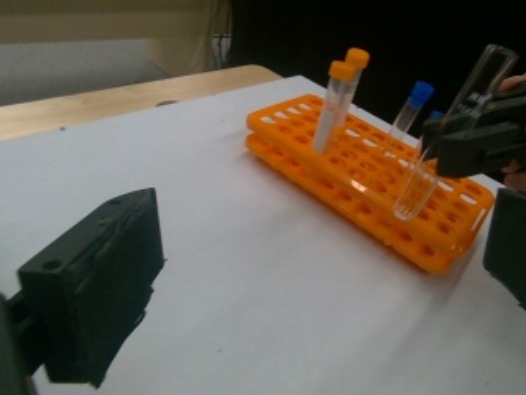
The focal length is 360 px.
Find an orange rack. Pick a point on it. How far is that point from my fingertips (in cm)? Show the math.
Where the fingertips would meet: at (317, 203), depth ≈ 11.2 cm
Orange rack: at (365, 175), depth ≈ 33.3 cm
Ahead = object depth - fingertip depth = 33.3 - 11.2 = 22.1 cm
Right of the fingertips ≈ 6.5 cm
Down from the fingertips ≈ -2.3 cm
Straight-line distance = √(ahead² + right² + down²) = √(22.1² + 6.5² + (-2.3)²) = 23.2 cm
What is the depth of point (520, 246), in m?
0.082
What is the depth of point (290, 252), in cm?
30.5
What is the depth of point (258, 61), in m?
1.463
